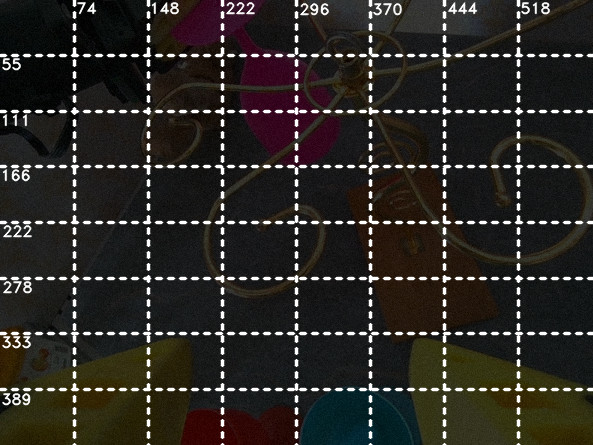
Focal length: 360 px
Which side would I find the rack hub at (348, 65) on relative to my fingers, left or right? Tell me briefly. That's right.
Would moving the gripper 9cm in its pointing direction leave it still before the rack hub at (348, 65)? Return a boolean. true
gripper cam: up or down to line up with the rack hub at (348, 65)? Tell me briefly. Up in the wrist-cam view.
